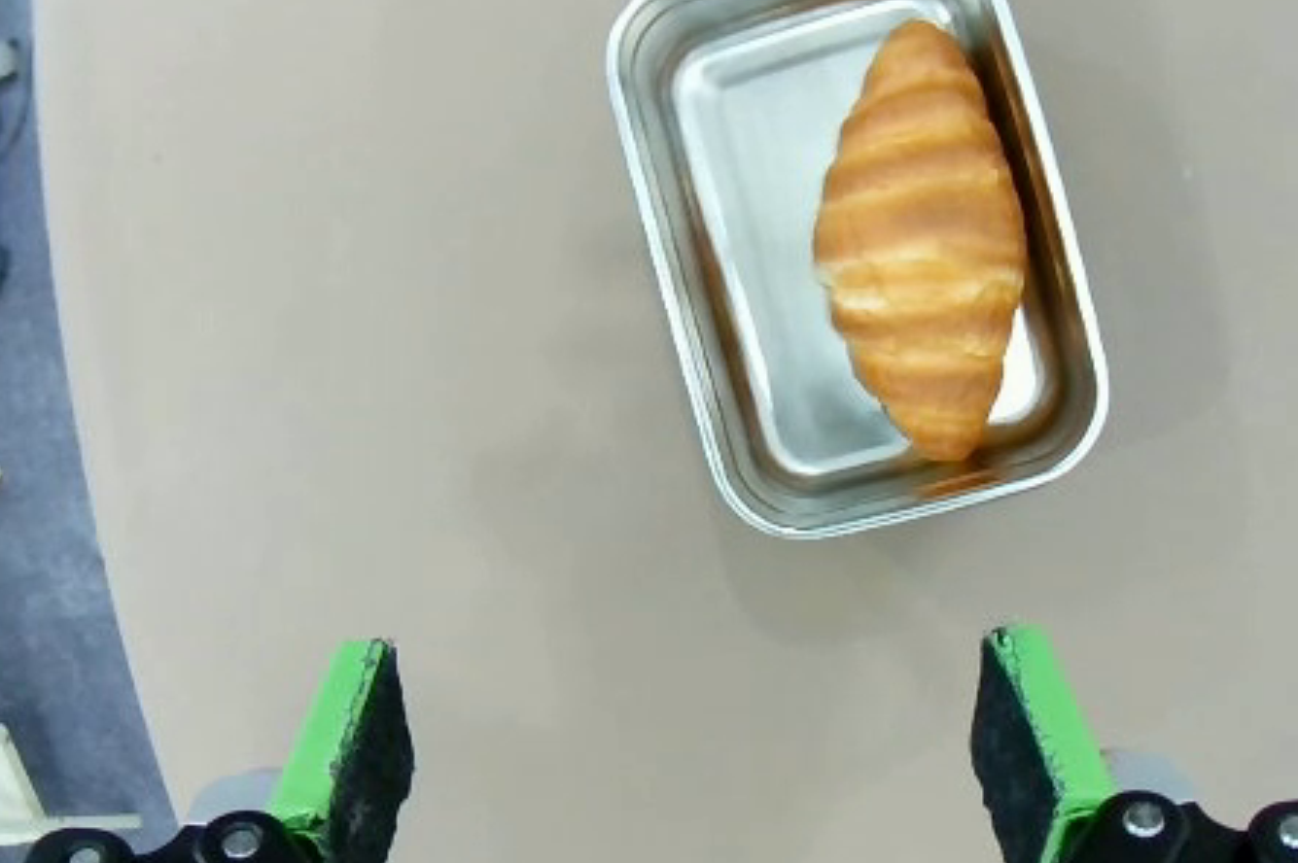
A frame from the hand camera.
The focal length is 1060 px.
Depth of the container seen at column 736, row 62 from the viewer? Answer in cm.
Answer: 37.2 centimeters.
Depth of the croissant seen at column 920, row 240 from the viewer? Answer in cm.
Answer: 32.2 centimeters.
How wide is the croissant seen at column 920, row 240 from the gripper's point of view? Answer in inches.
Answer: 2.7 inches.
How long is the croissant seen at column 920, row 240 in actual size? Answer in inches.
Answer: 5.1 inches.
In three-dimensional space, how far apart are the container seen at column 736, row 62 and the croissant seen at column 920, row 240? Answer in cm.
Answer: 10.2 centimeters.
